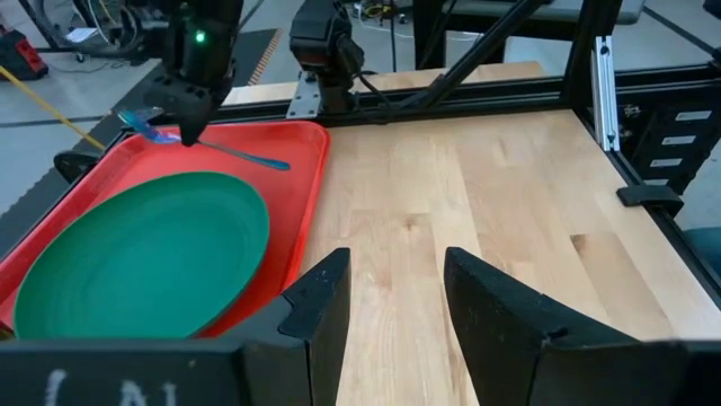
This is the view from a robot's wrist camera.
The camera is separated from the point at [372, 262] by 0.384 metres.
In this image, the depth of the point at [223, 36] is roughly 0.359 metres.
The point at [503, 188] appears at a camera distance of 0.437 metres.
The estimated depth of the point at [493, 205] from the camera is 0.419 metres.
The additional distance from the camera to the point at [89, 124], beyond the point at [225, 118], is 2.165 metres.
From the viewpoint of this photo, the point at [699, 139] is 0.546 metres away.
